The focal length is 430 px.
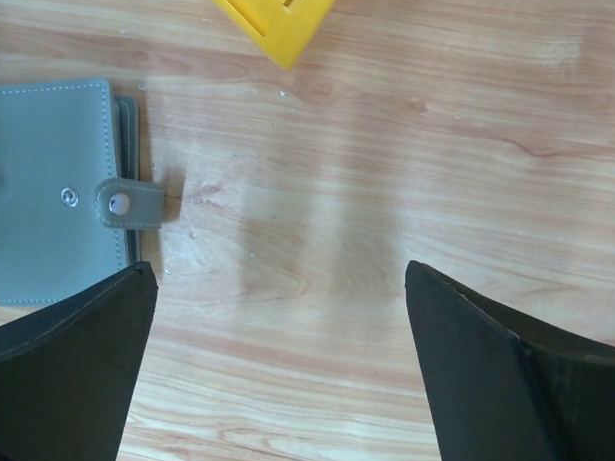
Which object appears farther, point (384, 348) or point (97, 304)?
point (384, 348)

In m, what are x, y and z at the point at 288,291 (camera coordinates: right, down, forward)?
(-0.010, 0.031, 0.219)

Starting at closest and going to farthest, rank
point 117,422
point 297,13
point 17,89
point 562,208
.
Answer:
1. point 117,422
2. point 297,13
3. point 17,89
4. point 562,208

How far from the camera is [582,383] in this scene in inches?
2.56

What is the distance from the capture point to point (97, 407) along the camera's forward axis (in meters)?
0.102

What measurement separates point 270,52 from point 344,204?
79 mm

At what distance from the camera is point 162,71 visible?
0.202 meters

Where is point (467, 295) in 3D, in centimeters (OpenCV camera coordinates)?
(4.0, 1.6, 11.2)

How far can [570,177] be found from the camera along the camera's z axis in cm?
20.8

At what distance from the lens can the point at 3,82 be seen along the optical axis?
0.203 meters

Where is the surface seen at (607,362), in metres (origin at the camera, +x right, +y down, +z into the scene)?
(0.044, 0.020, 0.066)

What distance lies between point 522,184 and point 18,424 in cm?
21.2

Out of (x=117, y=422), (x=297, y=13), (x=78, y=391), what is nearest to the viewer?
(x=78, y=391)

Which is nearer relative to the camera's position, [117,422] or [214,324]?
[117,422]

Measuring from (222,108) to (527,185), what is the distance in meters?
0.150

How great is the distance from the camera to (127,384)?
12.1cm

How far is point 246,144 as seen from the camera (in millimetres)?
207

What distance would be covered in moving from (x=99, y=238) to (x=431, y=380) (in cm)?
15.4

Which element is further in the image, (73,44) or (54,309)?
(73,44)

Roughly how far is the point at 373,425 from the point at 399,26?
0.200 meters

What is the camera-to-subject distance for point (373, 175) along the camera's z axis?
209 millimetres

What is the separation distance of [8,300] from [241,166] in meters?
0.132

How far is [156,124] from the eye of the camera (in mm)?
206
